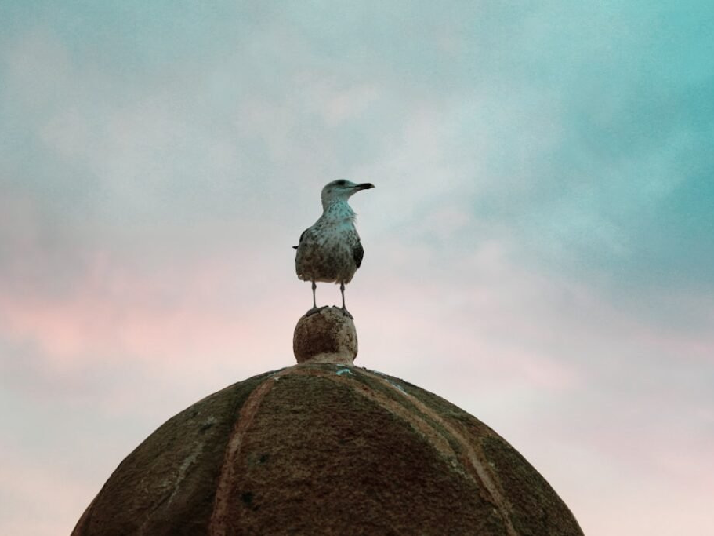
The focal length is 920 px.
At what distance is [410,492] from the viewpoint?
6124mm

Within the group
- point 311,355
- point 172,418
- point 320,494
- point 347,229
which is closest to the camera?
point 320,494

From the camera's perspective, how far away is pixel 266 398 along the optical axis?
21.9 feet

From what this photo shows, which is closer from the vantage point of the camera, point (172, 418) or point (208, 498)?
point (208, 498)

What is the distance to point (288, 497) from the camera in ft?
19.5

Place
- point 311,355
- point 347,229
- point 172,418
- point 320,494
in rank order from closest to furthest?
point 320,494 → point 172,418 → point 311,355 → point 347,229

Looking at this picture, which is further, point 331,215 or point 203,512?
point 331,215

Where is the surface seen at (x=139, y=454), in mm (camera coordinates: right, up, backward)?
(-1664, -1425, -7021)

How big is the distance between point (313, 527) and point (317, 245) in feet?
15.7

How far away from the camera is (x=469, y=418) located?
7.36 meters

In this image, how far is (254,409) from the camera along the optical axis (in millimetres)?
6603

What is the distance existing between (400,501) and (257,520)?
0.94m

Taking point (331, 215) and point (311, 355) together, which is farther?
point (331, 215)

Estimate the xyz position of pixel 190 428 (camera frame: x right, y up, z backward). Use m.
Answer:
(-1.22, -1.18, -6.78)

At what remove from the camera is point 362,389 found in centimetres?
682

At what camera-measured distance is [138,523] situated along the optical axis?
621cm

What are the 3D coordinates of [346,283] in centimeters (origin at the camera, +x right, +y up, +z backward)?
(-12, -17, -1026)

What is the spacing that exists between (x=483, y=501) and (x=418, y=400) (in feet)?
3.74

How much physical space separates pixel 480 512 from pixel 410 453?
0.61 metres

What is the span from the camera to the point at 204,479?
6182mm

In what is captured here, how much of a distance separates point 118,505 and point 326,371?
179 centimetres

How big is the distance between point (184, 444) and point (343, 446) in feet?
3.94

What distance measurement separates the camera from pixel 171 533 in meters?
6.00
